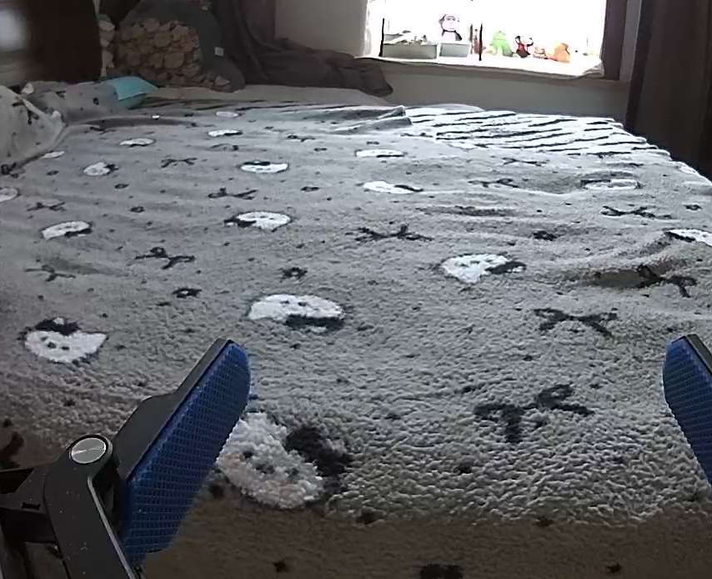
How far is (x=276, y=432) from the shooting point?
35.3 cm

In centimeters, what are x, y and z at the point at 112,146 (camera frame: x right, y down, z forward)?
(-58.0, -30.2, 107.4)

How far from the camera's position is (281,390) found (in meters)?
0.39

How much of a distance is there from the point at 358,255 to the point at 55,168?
0.76 metres

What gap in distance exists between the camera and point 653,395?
359 mm

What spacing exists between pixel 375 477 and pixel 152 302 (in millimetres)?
311

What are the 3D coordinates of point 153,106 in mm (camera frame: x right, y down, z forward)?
(-665, -545, 1476)

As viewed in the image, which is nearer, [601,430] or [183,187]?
[601,430]

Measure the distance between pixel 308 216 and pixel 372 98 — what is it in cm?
120.2

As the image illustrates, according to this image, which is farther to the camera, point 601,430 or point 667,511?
point 601,430

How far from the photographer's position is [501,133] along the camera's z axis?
1.23 m

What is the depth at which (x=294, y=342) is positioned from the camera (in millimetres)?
457

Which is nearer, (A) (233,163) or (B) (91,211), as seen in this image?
(B) (91,211)

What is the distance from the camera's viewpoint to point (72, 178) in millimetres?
892

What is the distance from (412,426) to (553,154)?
0.79 m

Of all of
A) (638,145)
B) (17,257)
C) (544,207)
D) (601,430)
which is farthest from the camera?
(638,145)

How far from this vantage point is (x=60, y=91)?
4.042 feet

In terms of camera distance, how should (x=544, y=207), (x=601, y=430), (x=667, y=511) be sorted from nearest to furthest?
(x=667, y=511) → (x=601, y=430) → (x=544, y=207)

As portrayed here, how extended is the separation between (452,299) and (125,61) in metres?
1.80

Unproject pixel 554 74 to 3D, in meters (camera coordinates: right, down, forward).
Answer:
(0.736, -0.799, 1.702)

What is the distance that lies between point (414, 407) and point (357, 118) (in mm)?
1076

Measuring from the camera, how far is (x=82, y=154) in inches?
40.07

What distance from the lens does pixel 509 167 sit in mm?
895
